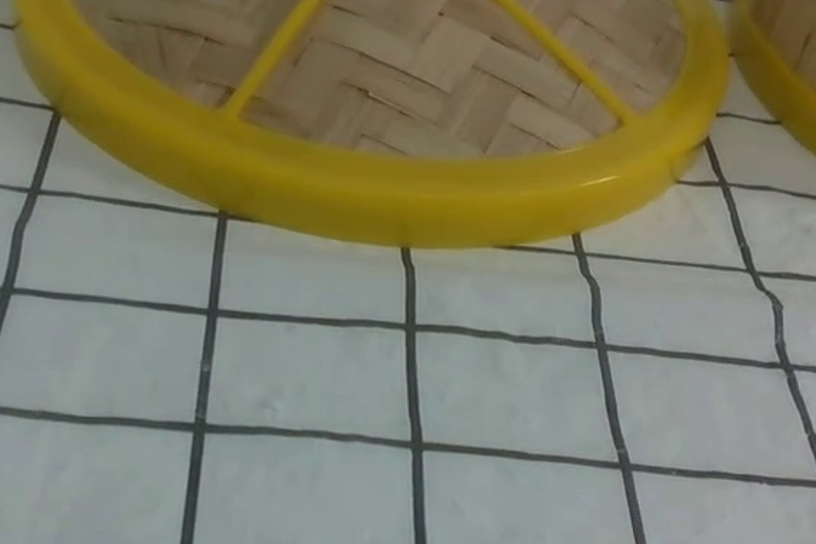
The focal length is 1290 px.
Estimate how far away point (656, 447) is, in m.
0.29
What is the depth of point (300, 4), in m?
0.35
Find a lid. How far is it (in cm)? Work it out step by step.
Position in the image: (380, 16)
Edges: (30, 57), (725, 57)
Size in pixels = 725 - 30 = 695 px
Actual size ≈ 20.4 cm
Distance = focal length · actual size / size in pixels = 1290 · 20.4 / 695 = 37.9 cm
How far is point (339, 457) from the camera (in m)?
0.27
